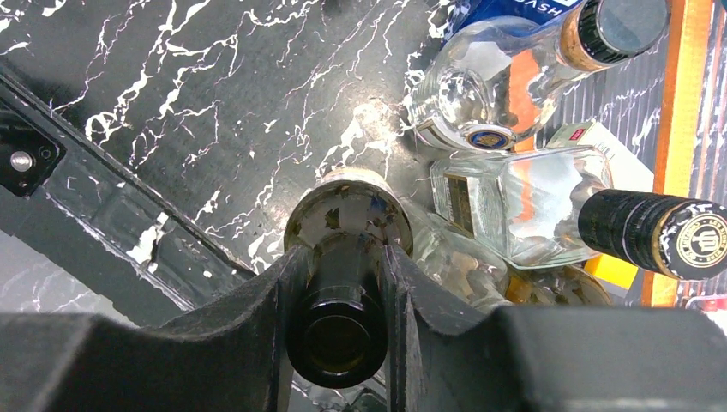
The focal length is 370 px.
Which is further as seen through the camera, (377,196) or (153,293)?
(153,293)

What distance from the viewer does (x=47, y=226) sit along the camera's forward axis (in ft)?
1.269

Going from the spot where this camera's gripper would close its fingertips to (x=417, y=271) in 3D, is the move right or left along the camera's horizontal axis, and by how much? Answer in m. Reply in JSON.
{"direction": "right", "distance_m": 0.024}

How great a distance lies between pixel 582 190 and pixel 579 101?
261mm

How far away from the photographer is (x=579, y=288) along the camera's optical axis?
0.210 metres

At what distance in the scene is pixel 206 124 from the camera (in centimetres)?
38.0

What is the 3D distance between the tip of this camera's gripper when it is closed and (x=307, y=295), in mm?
32

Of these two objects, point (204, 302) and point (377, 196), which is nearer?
point (377, 196)

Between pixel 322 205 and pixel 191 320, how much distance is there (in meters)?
0.115

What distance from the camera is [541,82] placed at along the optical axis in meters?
0.191

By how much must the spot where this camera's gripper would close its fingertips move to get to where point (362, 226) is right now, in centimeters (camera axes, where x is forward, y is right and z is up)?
(2.6, 0.7, 1.0)

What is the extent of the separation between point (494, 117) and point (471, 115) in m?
0.015

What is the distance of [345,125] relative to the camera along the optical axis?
1.264 ft

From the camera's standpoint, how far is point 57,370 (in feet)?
0.100

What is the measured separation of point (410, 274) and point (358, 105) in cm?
30.3

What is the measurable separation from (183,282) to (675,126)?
451mm

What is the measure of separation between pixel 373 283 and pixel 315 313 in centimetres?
2.6

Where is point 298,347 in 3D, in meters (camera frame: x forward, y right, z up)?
(0.113, -0.020, -0.042)

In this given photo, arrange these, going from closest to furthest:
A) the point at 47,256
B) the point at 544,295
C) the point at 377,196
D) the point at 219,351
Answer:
the point at 219,351 < the point at 377,196 < the point at 544,295 < the point at 47,256

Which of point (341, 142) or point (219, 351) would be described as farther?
point (341, 142)

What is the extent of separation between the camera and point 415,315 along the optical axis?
78mm

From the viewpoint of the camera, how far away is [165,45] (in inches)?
14.47

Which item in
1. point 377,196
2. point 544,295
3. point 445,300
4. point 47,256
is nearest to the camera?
point 445,300

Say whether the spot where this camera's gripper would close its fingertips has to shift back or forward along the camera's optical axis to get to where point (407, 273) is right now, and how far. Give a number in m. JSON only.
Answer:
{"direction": "back", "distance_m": 0.041}

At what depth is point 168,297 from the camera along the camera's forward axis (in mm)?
401

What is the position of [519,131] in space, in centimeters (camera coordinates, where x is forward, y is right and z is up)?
(24.0, 10.1, 5.1)

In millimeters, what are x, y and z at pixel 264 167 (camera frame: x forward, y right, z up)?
(388, -104, 44)
